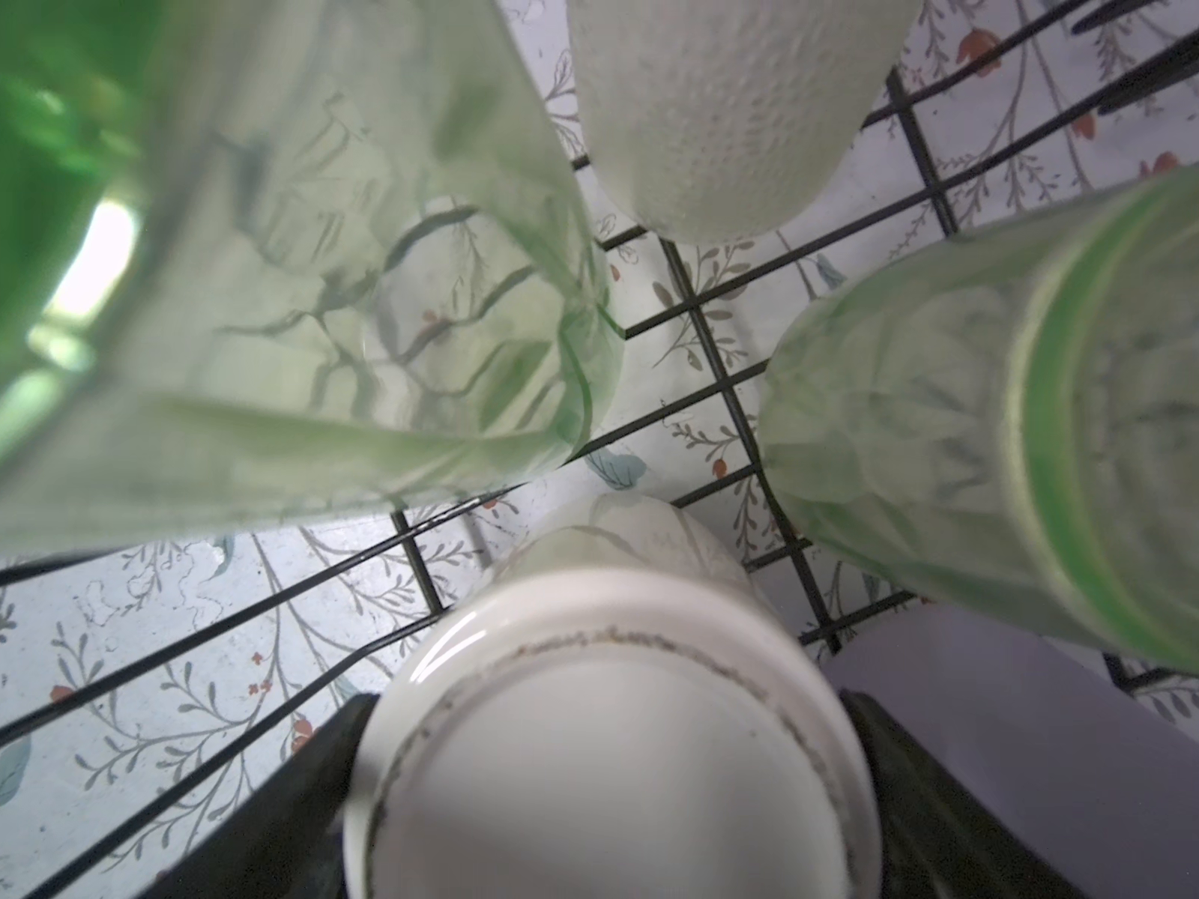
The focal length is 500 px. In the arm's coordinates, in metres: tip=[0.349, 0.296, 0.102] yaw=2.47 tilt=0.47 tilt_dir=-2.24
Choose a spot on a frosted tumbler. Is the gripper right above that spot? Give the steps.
Frosted tumbler: at (1048, 416)
Where the gripper would land: (606, 723)
Gap right in the image ≈ 0.059 m
Gap up in the image ≈ 0.052 m
Image right, in the arm's axes = (cos(yaw), sin(yaw)) = (cos(2.47), sin(2.47)) = (-0.783, 0.622)
Image up, in the arm's axes = (-sin(yaw), cos(yaw)) = (-0.622, -0.783)
Move = gap right × image right + gap up × image up = 0.059 × (-0.783, 0.622) + 0.052 × (-0.622, -0.783) = (-0.079, -0.004) m
New position = tip + move = (0.349, 0.296) + (-0.079, -0.004) = (0.270, 0.292) m
Distance to move = √((-0.079)² + (-0.004)²) = 0.079 m
Lined up (within 0.02 m)? 0.079 ≥ 0.02, so no
